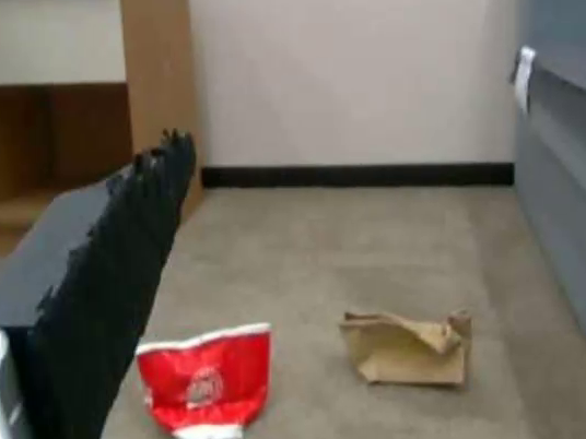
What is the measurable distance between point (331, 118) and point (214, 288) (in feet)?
1.800

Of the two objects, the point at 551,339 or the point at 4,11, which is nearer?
the point at 551,339

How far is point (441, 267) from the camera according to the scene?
1.020 meters

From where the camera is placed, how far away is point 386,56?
1358 mm

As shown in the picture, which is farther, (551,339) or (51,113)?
(51,113)

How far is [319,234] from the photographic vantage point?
1.207m

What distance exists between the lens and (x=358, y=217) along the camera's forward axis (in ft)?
4.142

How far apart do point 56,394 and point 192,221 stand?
1271 mm

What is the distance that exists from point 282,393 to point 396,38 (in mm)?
837

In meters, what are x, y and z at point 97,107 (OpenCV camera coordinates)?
(-0.501, -0.223, 1.453)

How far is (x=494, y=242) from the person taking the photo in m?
1.090

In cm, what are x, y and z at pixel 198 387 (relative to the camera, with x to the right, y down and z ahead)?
(-11.4, 15.5, 70.2)

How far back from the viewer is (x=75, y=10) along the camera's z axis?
1.068 meters

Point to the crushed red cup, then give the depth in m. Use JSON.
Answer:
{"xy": [203, 388], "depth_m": 0.703}

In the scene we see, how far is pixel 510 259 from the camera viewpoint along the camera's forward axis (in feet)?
3.342

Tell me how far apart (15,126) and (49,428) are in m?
1.414

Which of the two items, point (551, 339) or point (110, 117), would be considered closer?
point (551, 339)

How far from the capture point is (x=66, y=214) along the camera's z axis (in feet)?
0.299
